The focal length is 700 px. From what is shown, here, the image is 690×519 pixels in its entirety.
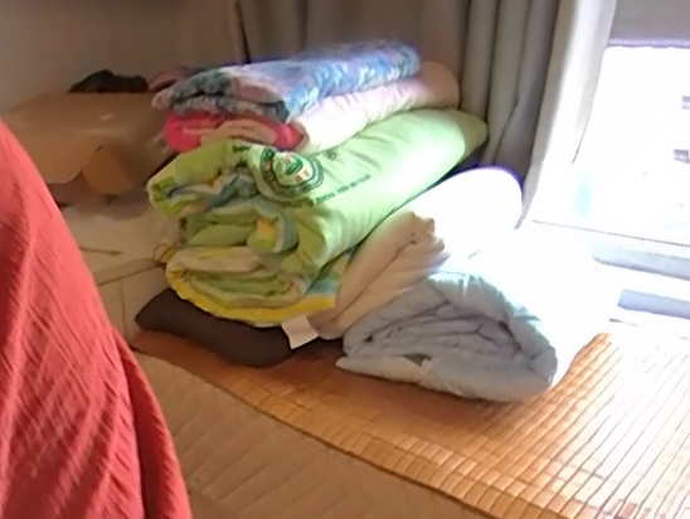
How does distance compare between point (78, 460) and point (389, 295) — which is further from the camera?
point (389, 295)

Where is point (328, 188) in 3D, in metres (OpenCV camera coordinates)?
(-0.023, -0.098, 0.970)

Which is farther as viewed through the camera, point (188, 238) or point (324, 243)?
point (188, 238)

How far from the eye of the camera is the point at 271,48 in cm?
153.2

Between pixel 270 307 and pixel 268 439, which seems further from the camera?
pixel 270 307

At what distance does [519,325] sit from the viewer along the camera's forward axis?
0.887 meters

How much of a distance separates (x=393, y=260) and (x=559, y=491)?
1.233ft

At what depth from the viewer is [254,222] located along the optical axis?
39.86 inches

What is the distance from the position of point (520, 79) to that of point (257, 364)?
28.01 inches

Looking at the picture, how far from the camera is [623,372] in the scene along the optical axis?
1048 millimetres

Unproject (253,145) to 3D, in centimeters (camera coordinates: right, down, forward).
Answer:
(-12.4, -15.5, 95.6)

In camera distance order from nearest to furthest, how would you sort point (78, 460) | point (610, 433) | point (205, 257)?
point (78, 460)
point (610, 433)
point (205, 257)

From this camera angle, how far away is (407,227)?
957 mm

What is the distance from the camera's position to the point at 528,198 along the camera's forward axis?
1.277 metres

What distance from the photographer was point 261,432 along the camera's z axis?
93.0 centimetres

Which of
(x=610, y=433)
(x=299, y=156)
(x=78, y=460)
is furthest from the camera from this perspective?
(x=299, y=156)

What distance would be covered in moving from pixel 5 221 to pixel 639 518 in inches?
27.45

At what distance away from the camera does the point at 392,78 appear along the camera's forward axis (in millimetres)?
1191

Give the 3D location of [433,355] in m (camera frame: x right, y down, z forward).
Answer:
(0.124, 0.134, 0.978)

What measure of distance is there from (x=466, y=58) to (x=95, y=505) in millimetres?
1329

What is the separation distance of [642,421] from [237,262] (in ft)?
1.996

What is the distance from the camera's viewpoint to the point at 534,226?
1.484 metres

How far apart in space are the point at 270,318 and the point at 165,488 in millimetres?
755
